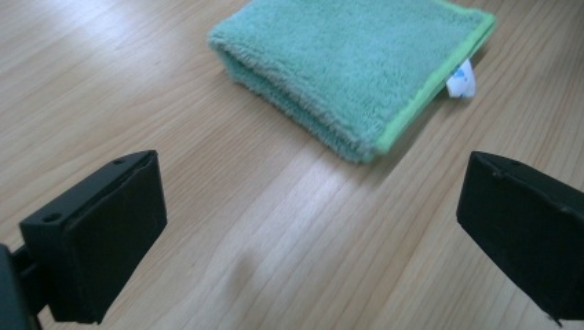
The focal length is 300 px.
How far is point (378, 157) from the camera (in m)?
0.160
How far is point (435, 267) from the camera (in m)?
0.133
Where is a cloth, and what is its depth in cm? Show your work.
Pixel: (358, 65)
Opposite edges: (234, 81), (473, 81)
Apparent span = 473 - 234 = 239 px
Actual span ~ 13.8 cm
Depth = focal length * actual span / apparent span = 300 * 13.8 / 239 = 17.3 cm
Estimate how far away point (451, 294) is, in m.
0.128
